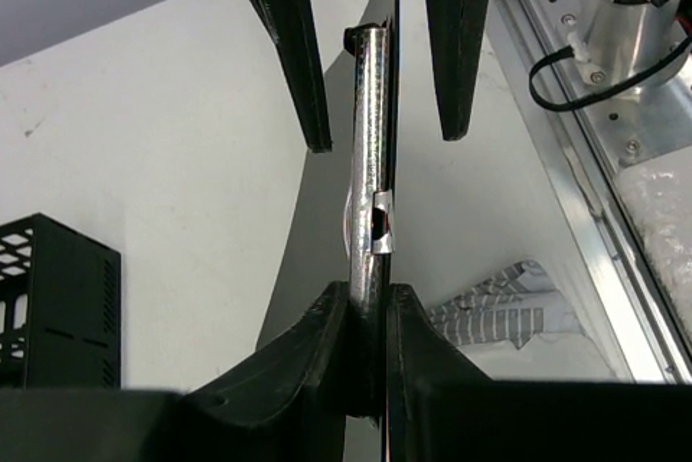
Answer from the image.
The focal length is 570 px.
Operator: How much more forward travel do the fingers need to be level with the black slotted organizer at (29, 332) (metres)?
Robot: 0.095
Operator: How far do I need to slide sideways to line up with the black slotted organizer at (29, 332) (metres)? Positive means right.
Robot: -0.223
